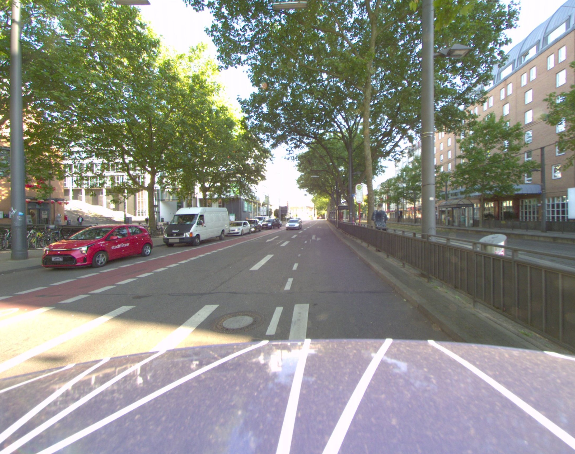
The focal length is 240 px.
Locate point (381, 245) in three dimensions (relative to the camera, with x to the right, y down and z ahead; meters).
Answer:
(3.28, 0.66, 8.09)

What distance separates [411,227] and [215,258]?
92.0ft

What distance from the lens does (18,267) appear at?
9639 millimetres

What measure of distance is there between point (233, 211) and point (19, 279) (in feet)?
173

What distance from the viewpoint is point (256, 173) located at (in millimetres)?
38044

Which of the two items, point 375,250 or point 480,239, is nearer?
point 375,250

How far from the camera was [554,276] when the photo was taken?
203cm

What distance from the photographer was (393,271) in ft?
20.8

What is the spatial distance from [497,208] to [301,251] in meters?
41.5

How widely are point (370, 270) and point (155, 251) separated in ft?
40.7

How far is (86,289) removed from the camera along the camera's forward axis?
22.1 ft

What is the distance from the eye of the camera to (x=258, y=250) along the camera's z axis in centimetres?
1315

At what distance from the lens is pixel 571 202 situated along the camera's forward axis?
24617 millimetres

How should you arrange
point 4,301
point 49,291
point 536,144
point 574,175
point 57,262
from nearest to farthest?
point 4,301 → point 49,291 → point 57,262 → point 574,175 → point 536,144

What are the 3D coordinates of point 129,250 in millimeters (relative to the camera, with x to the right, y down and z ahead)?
(-6363, 959, 10413)

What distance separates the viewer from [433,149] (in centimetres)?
479

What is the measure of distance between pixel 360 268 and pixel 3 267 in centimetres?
1252

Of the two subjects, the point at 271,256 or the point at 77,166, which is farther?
the point at 77,166

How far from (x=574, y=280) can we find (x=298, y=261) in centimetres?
764

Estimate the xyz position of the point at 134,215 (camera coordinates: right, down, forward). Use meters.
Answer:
(-38.67, -2.91, 64.81)

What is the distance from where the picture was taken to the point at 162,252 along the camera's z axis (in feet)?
44.2

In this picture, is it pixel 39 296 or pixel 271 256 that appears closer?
pixel 39 296

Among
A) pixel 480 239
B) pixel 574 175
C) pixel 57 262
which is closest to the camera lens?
pixel 57 262
